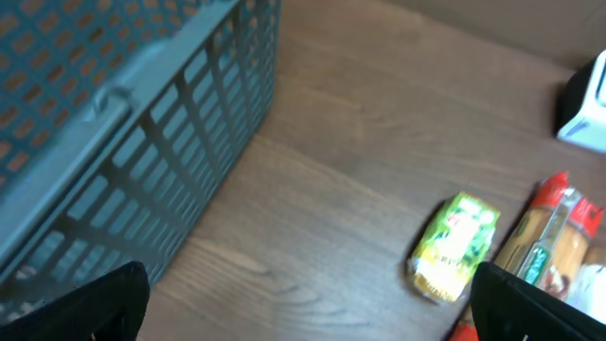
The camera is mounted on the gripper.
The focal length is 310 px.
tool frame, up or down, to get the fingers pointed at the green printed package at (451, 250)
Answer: Down.
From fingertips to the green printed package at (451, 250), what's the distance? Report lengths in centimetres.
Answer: 33.1cm.
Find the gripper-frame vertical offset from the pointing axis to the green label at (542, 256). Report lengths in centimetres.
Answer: Down 17.4cm.
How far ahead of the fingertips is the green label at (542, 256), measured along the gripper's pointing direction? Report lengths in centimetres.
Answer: 20.7cm.
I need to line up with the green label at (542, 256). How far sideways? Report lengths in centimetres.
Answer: Right 27.9cm.
